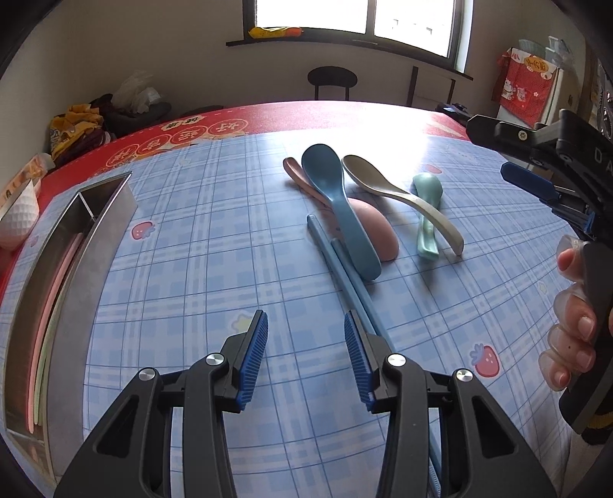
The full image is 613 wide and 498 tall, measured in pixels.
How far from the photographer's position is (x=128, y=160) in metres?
0.295

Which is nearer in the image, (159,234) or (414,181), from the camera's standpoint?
(159,234)

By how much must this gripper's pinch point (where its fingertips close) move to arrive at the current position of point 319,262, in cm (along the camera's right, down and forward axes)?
(1.1, -3.0, 3.6)

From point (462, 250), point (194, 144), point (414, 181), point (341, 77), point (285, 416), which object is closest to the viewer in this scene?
point (285, 416)

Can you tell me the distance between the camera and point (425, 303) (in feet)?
0.476

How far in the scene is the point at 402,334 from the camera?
13.1 centimetres

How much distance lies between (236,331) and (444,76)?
5.704ft

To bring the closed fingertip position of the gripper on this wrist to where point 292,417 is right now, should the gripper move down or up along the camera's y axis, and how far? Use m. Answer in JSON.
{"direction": "down", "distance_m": 0.049}

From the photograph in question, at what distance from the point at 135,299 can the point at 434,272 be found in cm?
22.7

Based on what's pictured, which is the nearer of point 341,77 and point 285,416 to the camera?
point 285,416

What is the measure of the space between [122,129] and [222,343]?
3.289ft

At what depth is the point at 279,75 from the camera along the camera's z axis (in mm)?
913

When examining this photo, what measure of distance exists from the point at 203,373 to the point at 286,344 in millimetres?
65

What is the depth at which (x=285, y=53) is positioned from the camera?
82.8 centimetres

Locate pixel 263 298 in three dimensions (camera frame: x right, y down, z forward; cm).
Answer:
(-2.6, 2.8, 14.7)

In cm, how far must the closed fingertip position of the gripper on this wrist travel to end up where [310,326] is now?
1.0

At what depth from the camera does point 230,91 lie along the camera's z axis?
3.004 ft

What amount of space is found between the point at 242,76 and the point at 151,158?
926mm

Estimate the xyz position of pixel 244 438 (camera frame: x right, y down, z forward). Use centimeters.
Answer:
(-3.1, 9.4, 9.1)

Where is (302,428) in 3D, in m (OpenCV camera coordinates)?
(-0.001, 0.089, 0.097)

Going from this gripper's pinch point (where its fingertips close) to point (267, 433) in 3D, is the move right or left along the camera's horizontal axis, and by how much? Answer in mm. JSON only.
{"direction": "left", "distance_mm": 18}

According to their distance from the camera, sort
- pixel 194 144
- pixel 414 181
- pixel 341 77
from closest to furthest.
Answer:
pixel 414 181 → pixel 194 144 → pixel 341 77

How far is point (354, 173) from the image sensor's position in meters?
0.220

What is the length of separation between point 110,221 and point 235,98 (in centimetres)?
110.6

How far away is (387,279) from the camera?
15.7 centimetres

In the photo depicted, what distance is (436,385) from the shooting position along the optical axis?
6.2 cm

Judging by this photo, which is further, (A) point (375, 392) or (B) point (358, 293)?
(B) point (358, 293)
